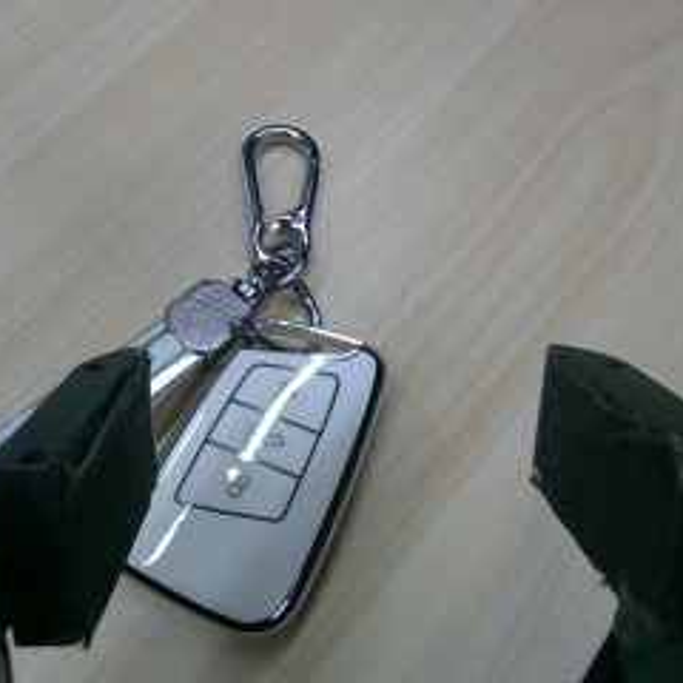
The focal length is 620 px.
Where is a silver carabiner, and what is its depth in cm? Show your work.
Location: (280, 243)
Edge pixels: (249, 206), (311, 206)
Apparent span = 311 - 249 = 62 px
True span ≈ 1.7 cm
Distance = focal length * true span / apparent span = 620 * 1.7 / 62 = 17.0 cm
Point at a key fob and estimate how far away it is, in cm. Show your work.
Location: (263, 459)
Edge pixels: (202, 612), (315, 329)
Apparent span = sqrt((315 - 202)^2 + (612 - 329)^2) = 305 px
True span ≈ 6.8 cm
Distance = focal length * true span / apparent span = 620 * 6.8 / 305 = 13.8 cm
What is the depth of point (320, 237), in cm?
16.8
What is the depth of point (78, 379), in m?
0.086
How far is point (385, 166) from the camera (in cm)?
17.7
